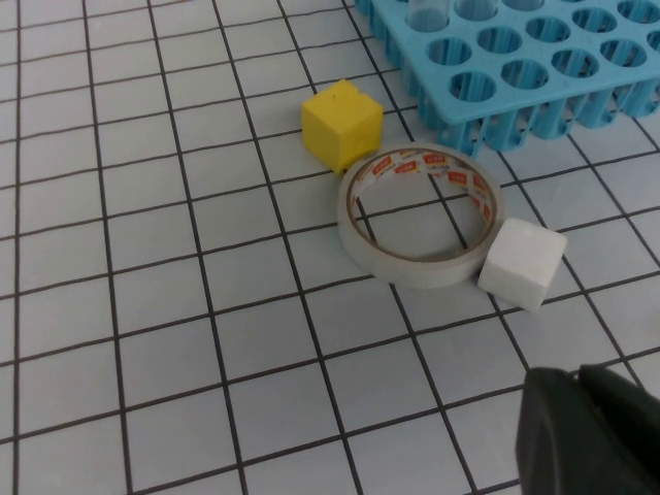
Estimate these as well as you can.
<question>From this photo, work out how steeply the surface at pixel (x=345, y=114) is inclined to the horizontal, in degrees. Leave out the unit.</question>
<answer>1</answer>
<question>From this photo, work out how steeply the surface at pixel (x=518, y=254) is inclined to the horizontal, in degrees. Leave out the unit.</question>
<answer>4</answer>
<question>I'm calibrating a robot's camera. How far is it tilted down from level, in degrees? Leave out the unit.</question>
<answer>52</answer>
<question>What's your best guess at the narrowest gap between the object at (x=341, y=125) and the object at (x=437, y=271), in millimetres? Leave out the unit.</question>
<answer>9</answer>
